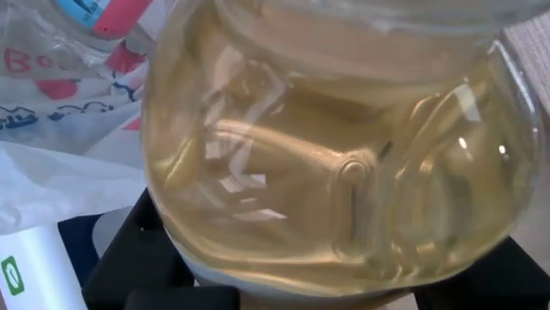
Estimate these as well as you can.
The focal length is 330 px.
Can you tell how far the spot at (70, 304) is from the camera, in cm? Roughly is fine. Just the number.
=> 14
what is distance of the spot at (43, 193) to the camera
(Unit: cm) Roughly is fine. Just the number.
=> 12
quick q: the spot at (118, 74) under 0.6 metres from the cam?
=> Yep.
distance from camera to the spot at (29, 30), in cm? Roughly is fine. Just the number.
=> 21
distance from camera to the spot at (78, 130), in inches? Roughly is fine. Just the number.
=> 8
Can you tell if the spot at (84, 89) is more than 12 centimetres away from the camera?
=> Yep.
